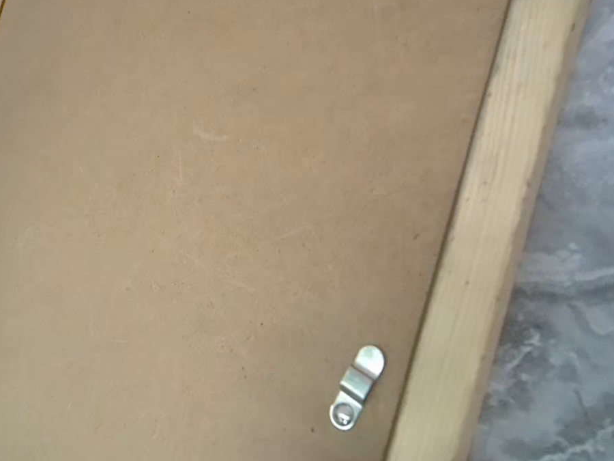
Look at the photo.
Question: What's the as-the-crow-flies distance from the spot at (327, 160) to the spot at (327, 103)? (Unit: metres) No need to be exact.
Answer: approx. 0.02 m

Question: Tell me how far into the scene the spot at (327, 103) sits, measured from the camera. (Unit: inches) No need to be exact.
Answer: approx. 6 in

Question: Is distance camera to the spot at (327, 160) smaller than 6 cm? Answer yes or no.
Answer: no

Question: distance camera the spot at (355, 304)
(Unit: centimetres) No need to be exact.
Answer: approx. 13 cm

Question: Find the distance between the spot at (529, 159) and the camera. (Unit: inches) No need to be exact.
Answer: approx. 5 in

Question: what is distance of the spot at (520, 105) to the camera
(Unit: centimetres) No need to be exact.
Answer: approx. 12 cm

